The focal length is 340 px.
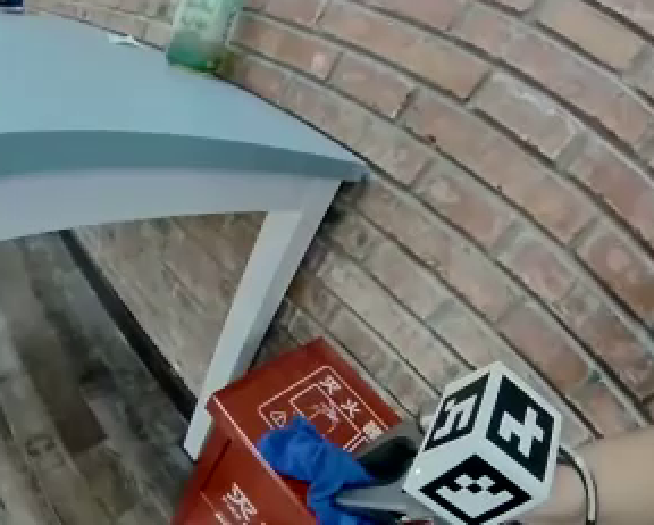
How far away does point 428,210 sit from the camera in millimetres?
426

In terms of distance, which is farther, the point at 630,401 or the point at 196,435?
the point at 196,435

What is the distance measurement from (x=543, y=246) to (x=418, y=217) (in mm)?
150

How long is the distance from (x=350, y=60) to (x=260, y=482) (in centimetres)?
53.8

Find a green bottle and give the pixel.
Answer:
(203, 19)

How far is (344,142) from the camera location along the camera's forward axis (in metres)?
0.481

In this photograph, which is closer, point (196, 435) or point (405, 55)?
point (405, 55)

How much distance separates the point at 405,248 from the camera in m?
0.446

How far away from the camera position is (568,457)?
0.177m

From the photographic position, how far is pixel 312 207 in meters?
0.443

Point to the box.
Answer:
[241,489]

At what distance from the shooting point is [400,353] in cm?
46.2

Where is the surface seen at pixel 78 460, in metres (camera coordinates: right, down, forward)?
(-0.581, 0.419, 0.586)

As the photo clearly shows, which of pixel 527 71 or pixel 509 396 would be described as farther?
pixel 527 71

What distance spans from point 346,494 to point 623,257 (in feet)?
1.215

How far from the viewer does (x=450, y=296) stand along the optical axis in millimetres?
418

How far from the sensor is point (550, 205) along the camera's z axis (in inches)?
13.71

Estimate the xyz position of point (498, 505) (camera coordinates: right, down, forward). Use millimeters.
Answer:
(107, 139, 159)

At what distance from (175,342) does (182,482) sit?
1.157ft
